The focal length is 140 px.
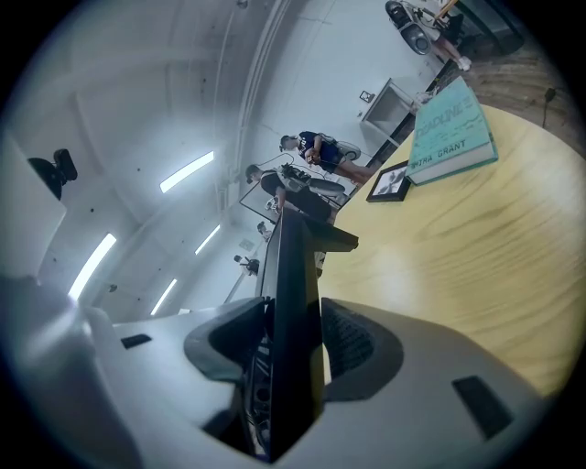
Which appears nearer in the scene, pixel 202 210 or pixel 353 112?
pixel 353 112

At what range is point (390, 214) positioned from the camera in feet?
0.90

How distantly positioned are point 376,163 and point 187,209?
450.6 centimetres

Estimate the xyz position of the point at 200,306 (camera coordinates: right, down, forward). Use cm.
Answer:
(-311.8, 255.1, 388.4)

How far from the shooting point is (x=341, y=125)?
2161 mm

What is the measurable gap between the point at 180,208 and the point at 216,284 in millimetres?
2948

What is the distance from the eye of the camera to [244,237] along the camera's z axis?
223.73 inches

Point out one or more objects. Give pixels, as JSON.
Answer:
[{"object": "telephone", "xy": [293, 292]}]

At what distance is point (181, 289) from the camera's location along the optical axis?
12.876 ft

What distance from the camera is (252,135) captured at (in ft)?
9.58

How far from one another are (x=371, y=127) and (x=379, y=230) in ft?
9.25

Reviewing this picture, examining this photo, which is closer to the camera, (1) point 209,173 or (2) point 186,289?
(1) point 209,173

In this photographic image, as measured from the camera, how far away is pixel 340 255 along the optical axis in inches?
16.64

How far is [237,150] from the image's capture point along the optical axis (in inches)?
110.96

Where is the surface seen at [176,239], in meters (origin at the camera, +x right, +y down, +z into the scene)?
(-3.323, 0.221, 3.278)

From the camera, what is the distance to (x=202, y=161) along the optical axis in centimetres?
211.5

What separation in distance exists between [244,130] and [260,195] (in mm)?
1740

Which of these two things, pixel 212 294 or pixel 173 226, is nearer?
pixel 173 226
